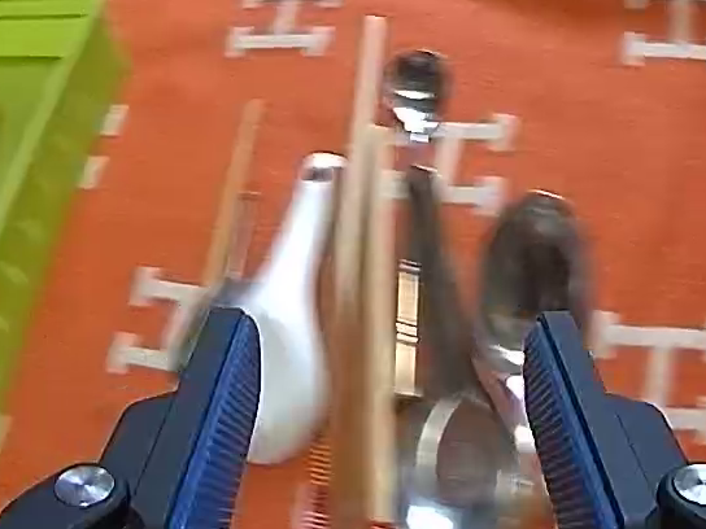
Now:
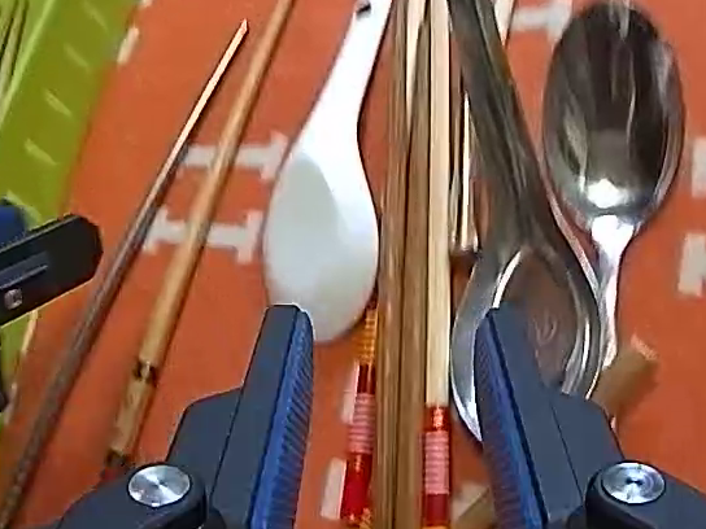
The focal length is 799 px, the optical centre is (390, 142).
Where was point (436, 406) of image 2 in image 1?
[381, 523]
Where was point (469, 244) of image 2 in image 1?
[408, 390]
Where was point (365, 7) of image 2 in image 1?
[316, 171]
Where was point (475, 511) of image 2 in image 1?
out of view
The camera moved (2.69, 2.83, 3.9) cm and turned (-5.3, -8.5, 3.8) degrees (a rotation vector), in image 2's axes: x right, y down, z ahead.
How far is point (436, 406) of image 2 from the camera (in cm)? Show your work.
In image 1: (381, 523)
Lens distortion: too large to triangulate
Depth ≈ 19.8 cm
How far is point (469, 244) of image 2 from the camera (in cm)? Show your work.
In image 1: (408, 390)
Lens distortion: too large to triangulate
Depth ≈ 21.5 cm
